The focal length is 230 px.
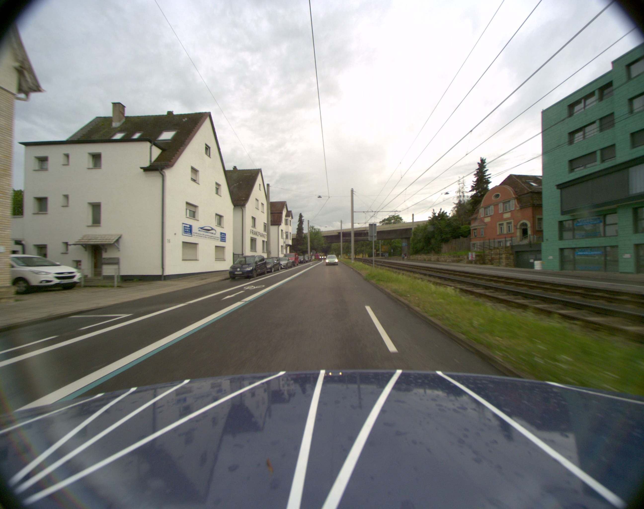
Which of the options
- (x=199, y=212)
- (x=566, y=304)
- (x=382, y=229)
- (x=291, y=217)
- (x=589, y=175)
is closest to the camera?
(x=566, y=304)

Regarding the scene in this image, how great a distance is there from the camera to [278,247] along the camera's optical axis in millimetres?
43585

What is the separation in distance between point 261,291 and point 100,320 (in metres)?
5.46

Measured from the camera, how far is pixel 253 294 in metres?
9.83

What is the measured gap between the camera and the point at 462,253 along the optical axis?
37241mm

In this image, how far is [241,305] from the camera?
791 centimetres

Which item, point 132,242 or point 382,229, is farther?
point 382,229

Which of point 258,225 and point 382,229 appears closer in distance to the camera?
point 258,225

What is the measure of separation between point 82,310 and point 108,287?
4.79m

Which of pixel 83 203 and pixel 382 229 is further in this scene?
pixel 382 229

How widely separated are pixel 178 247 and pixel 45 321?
983 centimetres

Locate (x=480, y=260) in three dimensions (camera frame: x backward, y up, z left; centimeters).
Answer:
(-3322, -56, -2303)

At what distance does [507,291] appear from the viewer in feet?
30.8

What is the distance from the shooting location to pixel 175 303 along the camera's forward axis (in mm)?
8867

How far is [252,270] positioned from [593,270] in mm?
31683

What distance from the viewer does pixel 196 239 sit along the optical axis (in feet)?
57.9

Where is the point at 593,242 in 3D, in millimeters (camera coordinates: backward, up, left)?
(-21600, 1382, -25770)

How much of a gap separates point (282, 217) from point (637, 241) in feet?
140

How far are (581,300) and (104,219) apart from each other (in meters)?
24.2

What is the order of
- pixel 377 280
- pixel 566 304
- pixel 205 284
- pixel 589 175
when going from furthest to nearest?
pixel 589 175
pixel 205 284
pixel 377 280
pixel 566 304

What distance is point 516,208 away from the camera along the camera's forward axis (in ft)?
109

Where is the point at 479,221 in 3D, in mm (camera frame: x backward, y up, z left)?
(-39556, 6170, -27349)

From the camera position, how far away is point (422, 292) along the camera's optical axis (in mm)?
8360
